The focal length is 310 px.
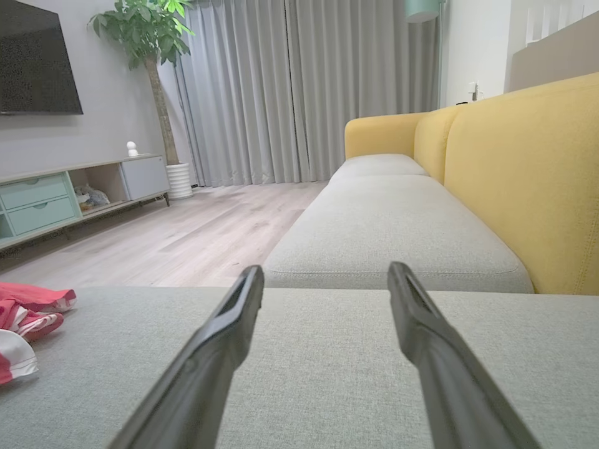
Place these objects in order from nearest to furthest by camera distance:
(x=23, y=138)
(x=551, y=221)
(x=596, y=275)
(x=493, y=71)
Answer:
1. (x=596, y=275)
2. (x=551, y=221)
3. (x=493, y=71)
4. (x=23, y=138)

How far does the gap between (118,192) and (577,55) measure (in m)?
2.93

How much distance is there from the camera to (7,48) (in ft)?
6.81

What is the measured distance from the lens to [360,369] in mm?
277

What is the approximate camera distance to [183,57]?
3734 mm

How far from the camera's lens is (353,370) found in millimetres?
277

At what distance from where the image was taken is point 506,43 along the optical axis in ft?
4.80

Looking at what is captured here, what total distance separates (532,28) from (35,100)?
2996mm

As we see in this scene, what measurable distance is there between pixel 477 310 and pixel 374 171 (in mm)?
1447

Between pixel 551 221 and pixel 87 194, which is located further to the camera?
pixel 87 194

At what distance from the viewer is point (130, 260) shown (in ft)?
5.75

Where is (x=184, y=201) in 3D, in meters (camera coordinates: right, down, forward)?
(-1.179, -0.233, 3.293)

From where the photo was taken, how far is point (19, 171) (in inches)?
86.15

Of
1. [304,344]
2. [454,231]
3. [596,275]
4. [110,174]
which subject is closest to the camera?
[304,344]

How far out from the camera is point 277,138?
376.8 centimetres

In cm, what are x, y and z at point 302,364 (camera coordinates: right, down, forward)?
(0.3, 13.8, 29.4)

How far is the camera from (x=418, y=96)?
3.29 metres

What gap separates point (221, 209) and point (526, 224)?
2.48 m

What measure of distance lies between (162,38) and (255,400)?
11.684 feet

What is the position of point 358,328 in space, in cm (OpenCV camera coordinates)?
(6.8, 12.0, 34.2)

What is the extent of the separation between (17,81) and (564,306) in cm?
299.1

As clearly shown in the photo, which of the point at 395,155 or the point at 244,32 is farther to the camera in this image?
the point at 244,32

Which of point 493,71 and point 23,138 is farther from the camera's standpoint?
point 23,138
